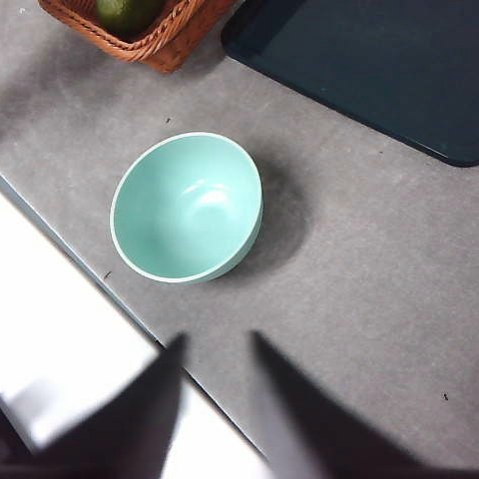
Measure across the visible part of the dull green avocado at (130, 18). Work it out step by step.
Real size ≈ 5.7 cm
Endpoints: (99, 18), (155, 18)
Size in pixels = 155 − 99 = 56 px
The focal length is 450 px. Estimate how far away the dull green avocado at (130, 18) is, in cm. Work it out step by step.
Depth = focal length × real size ÷ size in pixels = 450 × 5.7 ÷ 56 = 45.8 cm
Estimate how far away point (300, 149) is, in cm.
37.7
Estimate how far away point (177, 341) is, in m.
0.356
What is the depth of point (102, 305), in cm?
38.8
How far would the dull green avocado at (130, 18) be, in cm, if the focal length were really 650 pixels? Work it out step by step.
Depth = focal length × real size ÷ size in pixels = 650 × 5.7 ÷ 56 = 66.2 cm
